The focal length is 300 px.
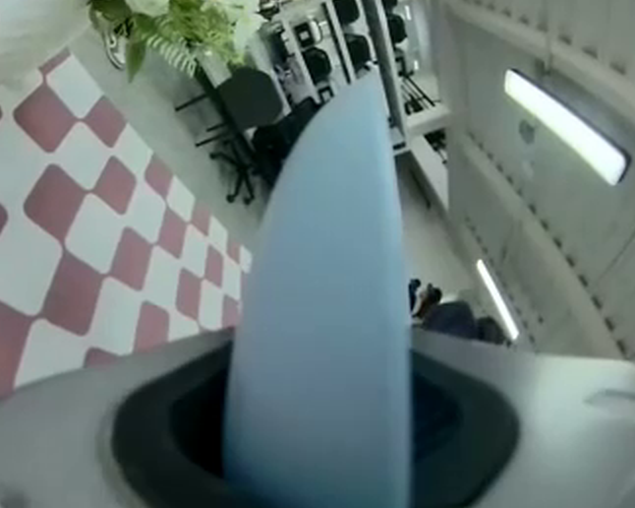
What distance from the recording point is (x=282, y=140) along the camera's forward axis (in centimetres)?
249.1

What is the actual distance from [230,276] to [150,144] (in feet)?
4.592

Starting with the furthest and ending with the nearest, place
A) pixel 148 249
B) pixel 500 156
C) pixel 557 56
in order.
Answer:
pixel 500 156 > pixel 557 56 > pixel 148 249

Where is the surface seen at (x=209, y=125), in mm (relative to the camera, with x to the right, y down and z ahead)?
(-972, -1121, 2359)

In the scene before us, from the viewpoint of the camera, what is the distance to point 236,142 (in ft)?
8.424

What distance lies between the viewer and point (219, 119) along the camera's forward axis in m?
2.568

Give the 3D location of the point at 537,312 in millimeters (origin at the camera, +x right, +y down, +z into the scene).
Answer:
(3034, 946, 3751)

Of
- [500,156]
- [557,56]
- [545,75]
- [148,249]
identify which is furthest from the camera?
[500,156]

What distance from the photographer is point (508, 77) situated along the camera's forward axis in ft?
6.040

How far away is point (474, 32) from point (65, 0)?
354.0 cm

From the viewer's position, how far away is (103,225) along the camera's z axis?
0.349m

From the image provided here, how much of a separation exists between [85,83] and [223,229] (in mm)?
426

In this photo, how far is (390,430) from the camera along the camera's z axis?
0.073 m

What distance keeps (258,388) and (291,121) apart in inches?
103.97

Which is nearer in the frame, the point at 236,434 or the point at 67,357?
the point at 236,434

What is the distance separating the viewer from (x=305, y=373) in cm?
8.1

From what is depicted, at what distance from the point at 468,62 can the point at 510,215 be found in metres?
1.990

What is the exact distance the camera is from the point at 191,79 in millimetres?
2187

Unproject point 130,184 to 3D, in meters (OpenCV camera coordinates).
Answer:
(-0.297, -0.099, 0.410)

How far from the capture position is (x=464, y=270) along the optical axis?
15.541 feet

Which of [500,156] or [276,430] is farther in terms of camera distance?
[500,156]

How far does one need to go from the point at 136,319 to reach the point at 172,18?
0.378m

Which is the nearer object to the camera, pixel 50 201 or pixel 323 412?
pixel 323 412
